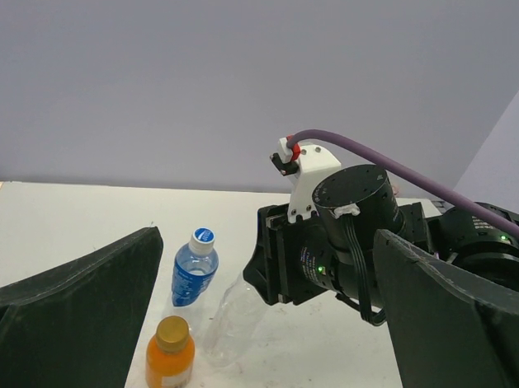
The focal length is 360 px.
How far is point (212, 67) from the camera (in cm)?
68.9
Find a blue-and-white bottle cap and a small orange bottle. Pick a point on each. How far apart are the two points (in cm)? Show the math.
Blue-and-white bottle cap: at (201, 244), depth ~ 44.7 cm
Small orange bottle: at (172, 346), depth ~ 43.5 cm
Difference in the image plane ~ 12.9 cm
Depth difference = 44.7 - 43.5 = 1.2 cm
Distance = sqrt(difference in the image plane**2 + depth difference**2) = sqrt(12.9**2 + 1.2**2) = 13.0 cm
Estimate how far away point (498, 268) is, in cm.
23.2
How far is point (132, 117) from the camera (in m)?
0.714
